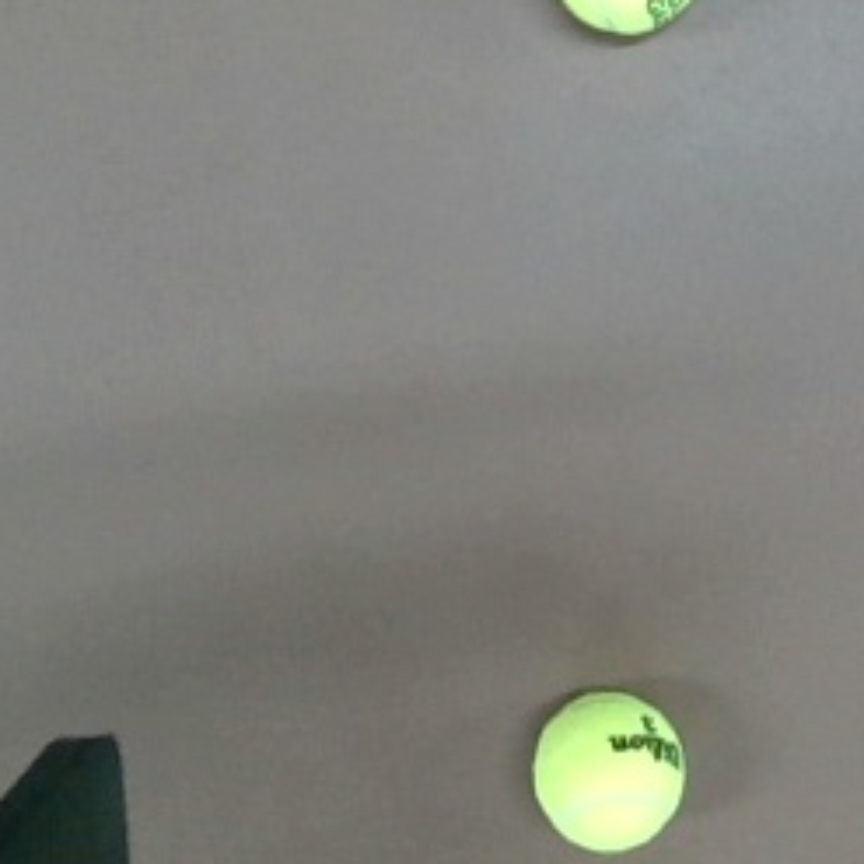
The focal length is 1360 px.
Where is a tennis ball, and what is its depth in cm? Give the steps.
Pixel: (610, 753)
Endpoints: (610, 694), (610, 851)
Size in pixels = 851 - 694 = 157 px
Real size: about 6.6 cm
Distance = focal length * real size / size in pixels = 1360 * 6.6 / 157 = 57.2 cm
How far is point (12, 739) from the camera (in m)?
0.64
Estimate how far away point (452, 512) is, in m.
0.64
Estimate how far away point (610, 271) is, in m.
0.63
